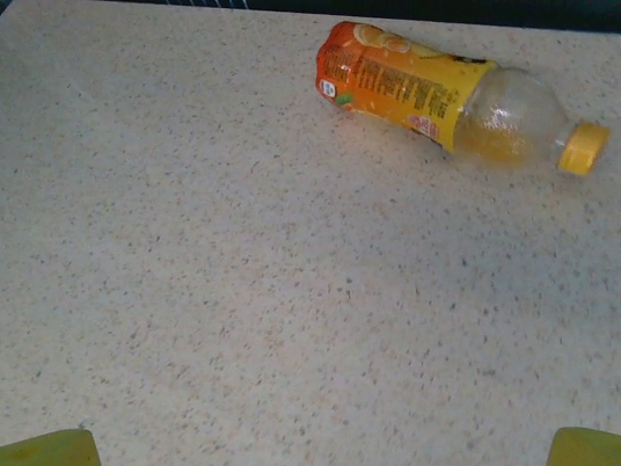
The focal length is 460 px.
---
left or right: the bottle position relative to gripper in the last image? right
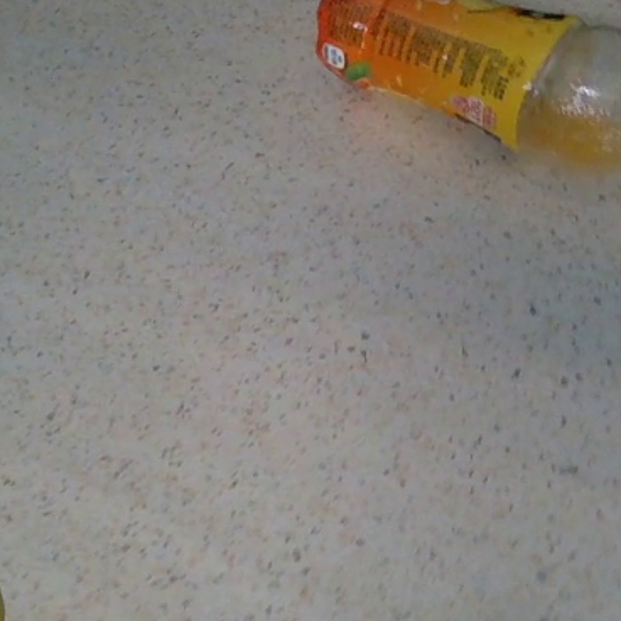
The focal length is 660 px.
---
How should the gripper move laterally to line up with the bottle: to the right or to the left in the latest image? right
